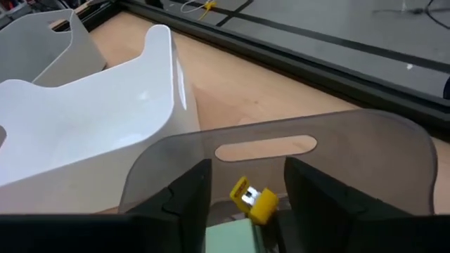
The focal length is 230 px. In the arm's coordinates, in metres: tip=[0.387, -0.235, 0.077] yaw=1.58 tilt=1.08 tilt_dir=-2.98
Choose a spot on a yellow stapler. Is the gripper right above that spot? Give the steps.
Yellow stapler: at (254, 199)
Going straight down, the gripper lands at: (259, 195)
Gap right in the image ≈ -0.004 m
Gap up in the image ≈ -0.001 m
Image right, in the arm's axes = (cos(yaw), sin(yaw)) = (cos(1.58), sin(1.58)) = (-0.009, 1.000)
Image up, in the arm's axes = (-sin(yaw), cos(yaw)) = (-1.000, -0.009)
Move = gap right × image right + gap up × image up = -0.004 × (-0.009, 1.000) + (-0.001) × (-1.000, -0.009) = (0.001, -0.004) m
Goal = tip + move = (0.387, -0.235) + (0.001, -0.004) = (0.388, -0.239) m
Distance to move = √(0.001² + (-0.004)²) = 0.004 m
Lined up (within 0.02 m)? 0.004 < 0.02, so yes
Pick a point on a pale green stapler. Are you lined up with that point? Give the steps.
Pale green stapler: at (228, 235)
Going straight down, the gripper lands at: (259, 195)
Gap right in the image ≈ -0.019 m
Gap up in the image ≈ -0.020 m
Image right, in the arm's axes = (cos(yaw), sin(yaw)) = (cos(1.58), sin(1.58)) = (-0.009, 1.000)
Image up, in the arm's axes = (-sin(yaw), cos(yaw)) = (-1.000, -0.009)
Move = gap right × image right + gap up × image up = -0.019 × (-0.009, 1.000) + (-0.020) × (-1.000, -0.009) = (0.020, -0.019) m
Goal = tip + move = (0.387, -0.235) + (0.020, -0.019) = (0.407, -0.254) m
Distance to move = √(0.020² + (-0.019)²) = 0.028 m
Lined up (within 0.02 m)? 0.028 ≥ 0.02, so no
